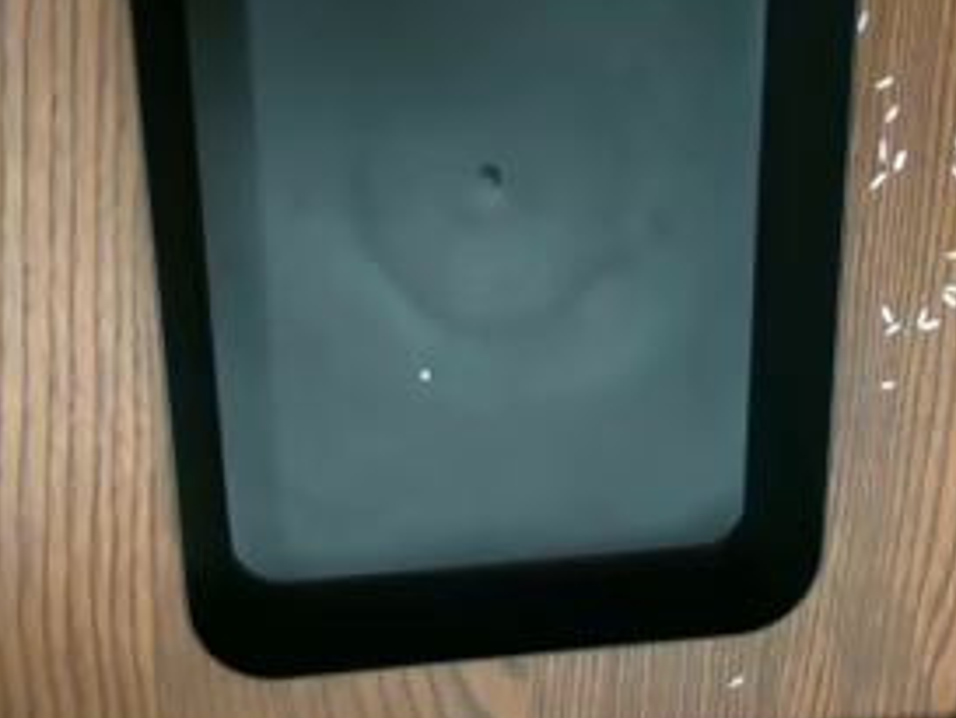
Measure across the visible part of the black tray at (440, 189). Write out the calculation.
Real size ~ 20.6 cm
Edges: (152, 189), (842, 189)
Size in pixels = 842 - 152 = 690 px
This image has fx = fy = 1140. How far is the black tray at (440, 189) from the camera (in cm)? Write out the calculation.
Distance from the camera = focal length * real size / size in pixels = 1140 * 20.6 / 690 = 34.0 cm
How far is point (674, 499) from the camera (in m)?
0.372
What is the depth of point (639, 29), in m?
0.331
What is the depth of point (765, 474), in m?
0.374
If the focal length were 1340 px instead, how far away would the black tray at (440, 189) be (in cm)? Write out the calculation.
Distance from the camera = focal length * real size / size in pixels = 1340 * 20.6 / 690 = 40.0 cm
